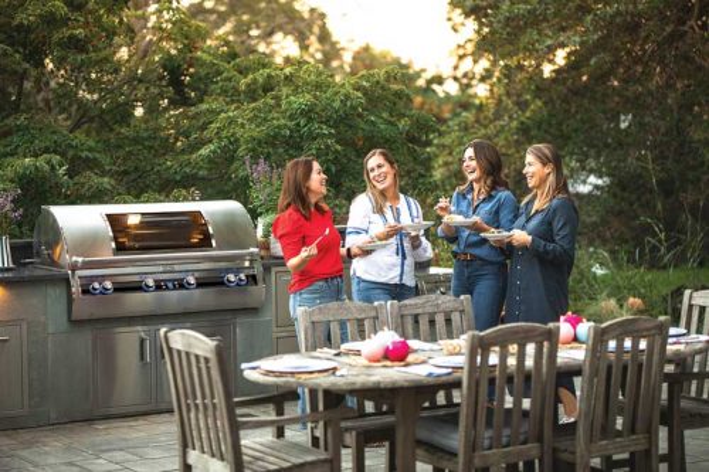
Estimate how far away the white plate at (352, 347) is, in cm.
586.3
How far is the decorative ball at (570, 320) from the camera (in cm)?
606.6
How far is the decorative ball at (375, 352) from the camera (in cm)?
550.0
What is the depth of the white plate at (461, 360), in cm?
543.0
